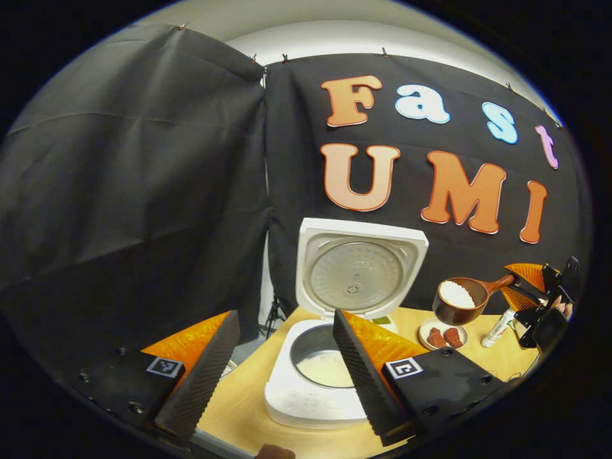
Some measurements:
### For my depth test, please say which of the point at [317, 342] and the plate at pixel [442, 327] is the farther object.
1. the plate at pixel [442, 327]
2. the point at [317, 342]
1

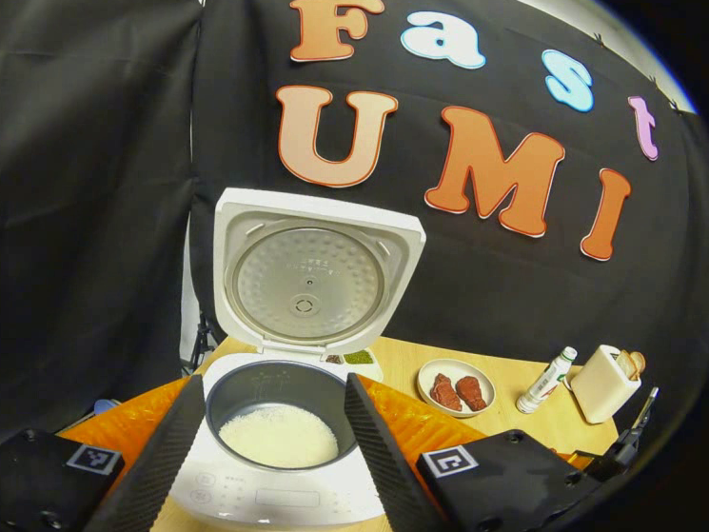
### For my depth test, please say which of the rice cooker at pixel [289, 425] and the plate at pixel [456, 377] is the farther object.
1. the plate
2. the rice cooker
1

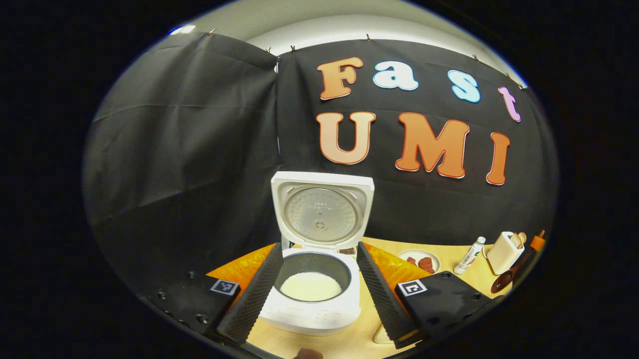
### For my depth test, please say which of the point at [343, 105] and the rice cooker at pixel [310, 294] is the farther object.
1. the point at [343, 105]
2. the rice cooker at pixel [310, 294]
1

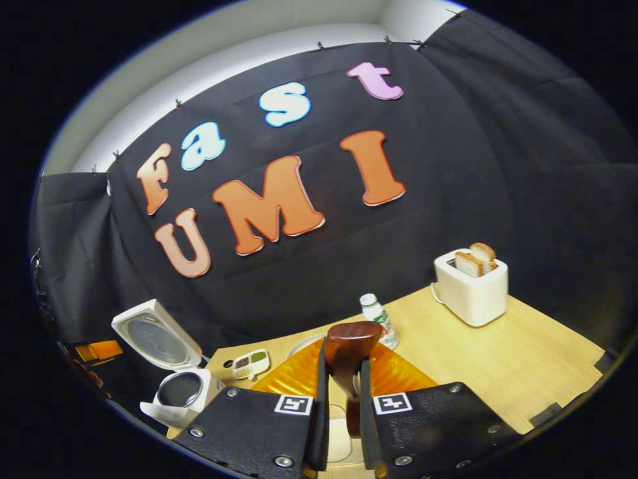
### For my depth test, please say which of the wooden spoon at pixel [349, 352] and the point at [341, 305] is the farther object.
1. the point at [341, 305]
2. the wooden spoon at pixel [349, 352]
1

